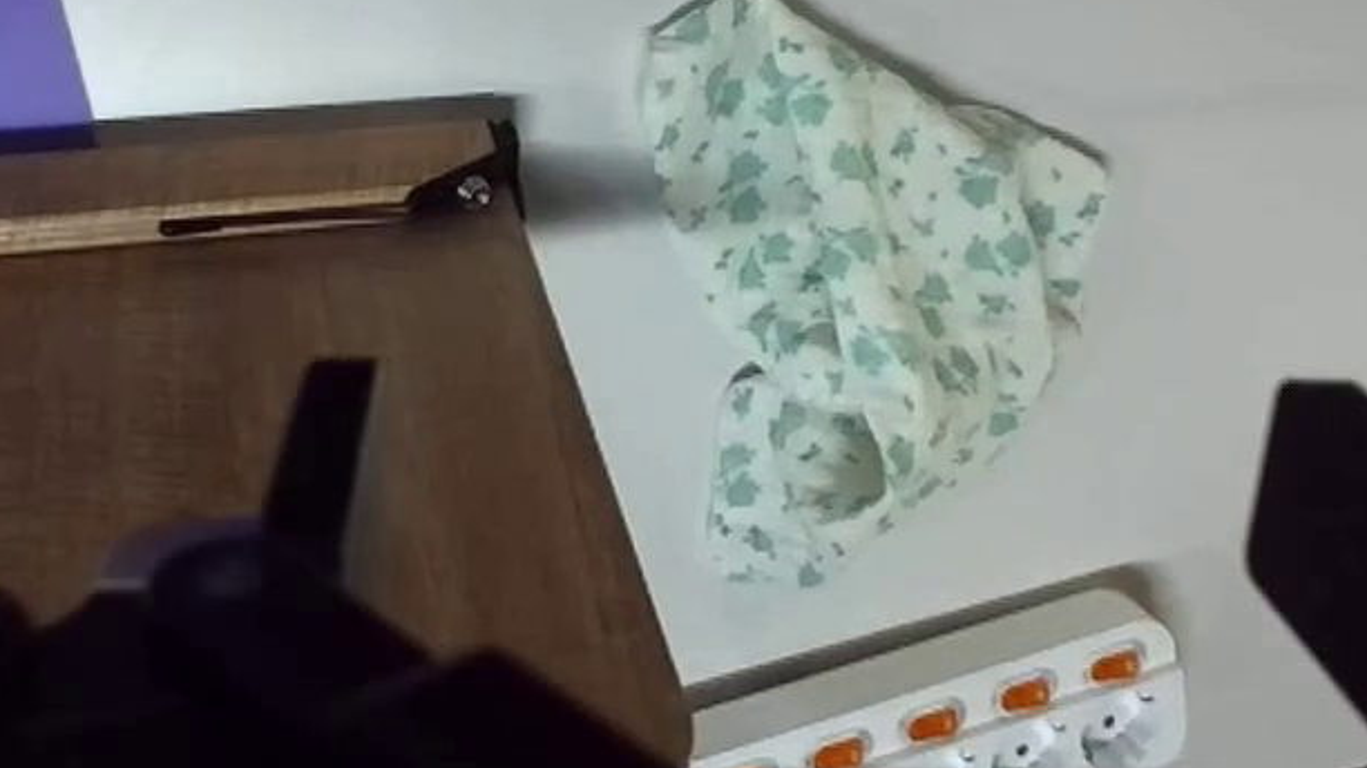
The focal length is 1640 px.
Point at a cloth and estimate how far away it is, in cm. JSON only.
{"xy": [883, 210], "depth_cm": 60.5}
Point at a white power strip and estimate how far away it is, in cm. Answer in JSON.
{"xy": [1033, 697], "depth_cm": 70.1}
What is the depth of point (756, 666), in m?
0.699
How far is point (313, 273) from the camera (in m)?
0.538
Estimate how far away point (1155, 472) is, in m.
0.714
